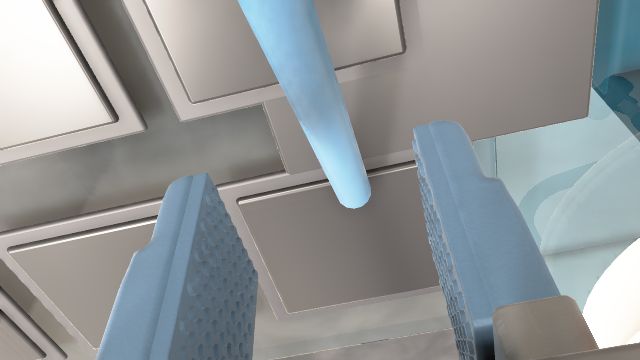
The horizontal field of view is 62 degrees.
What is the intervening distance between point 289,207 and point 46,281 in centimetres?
14.2

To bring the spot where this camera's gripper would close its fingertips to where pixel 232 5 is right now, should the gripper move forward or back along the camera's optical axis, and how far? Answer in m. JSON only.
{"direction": "forward", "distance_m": 0.067}

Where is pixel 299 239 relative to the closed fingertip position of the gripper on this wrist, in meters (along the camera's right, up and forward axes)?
(-0.012, -0.024, 0.146)

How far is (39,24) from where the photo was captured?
0.200 m

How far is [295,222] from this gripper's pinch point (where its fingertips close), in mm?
140

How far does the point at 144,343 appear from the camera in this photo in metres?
0.087

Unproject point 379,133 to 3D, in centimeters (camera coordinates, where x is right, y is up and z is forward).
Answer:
(2.7, 2.1, 24.1)

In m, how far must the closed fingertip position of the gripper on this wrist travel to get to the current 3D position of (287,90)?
0.037

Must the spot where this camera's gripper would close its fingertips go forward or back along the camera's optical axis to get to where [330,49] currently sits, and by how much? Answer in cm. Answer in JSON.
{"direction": "forward", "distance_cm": 8.0}

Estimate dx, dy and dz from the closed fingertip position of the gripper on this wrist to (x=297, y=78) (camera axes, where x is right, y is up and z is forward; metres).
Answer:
(-0.008, 0.033, 0.007)

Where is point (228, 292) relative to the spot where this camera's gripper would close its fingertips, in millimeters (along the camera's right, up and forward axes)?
(-22, -18, -12)

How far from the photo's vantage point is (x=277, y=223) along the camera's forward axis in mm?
269

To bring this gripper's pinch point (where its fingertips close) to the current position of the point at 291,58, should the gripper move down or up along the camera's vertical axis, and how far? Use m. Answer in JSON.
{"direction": "up", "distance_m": 0.037}

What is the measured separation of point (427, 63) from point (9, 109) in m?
0.175

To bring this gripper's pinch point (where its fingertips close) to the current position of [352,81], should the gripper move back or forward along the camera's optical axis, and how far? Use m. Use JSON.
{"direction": "forward", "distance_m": 0.093}

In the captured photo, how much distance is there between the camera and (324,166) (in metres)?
0.200

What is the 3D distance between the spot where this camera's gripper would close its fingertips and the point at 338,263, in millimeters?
163

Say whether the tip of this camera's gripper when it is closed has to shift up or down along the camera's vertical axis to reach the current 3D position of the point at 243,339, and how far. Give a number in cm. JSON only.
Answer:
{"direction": "down", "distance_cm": 2.9}

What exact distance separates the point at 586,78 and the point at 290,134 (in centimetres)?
12.9

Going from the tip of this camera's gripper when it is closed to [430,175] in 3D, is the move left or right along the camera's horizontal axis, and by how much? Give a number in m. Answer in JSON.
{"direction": "right", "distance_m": 0.019}
